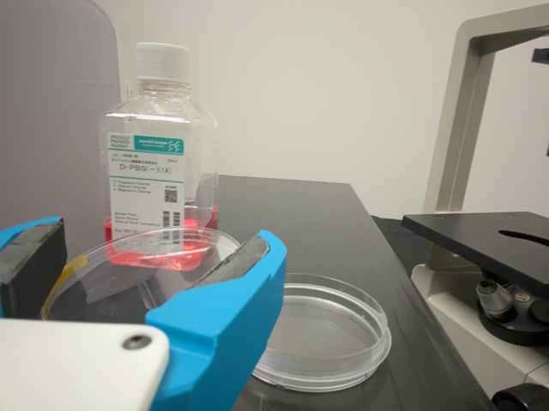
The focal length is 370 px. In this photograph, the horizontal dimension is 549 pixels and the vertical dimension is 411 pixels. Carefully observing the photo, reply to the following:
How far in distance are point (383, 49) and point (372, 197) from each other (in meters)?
0.409

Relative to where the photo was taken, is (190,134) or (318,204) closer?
(190,134)

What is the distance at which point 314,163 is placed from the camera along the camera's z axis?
3.622 feet

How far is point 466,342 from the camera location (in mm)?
361

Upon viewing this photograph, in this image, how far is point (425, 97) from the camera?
3.374 ft

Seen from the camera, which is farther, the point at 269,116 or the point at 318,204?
the point at 269,116

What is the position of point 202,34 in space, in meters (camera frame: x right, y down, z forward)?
(-0.199, -0.469, 1.035)

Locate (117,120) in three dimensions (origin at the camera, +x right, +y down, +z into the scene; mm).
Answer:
(-110, -59, 264)

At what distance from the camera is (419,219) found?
386 mm

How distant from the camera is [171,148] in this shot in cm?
26.5

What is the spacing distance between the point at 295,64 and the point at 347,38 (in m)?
0.152

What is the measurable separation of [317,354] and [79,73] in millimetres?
300

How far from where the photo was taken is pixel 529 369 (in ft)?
1.003

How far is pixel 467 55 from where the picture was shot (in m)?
0.406

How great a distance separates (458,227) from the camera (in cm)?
36.9

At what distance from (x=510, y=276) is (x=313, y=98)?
0.856m

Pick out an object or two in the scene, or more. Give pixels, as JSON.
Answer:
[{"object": "lid", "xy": [129, 282]}]

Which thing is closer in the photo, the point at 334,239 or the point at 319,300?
the point at 319,300
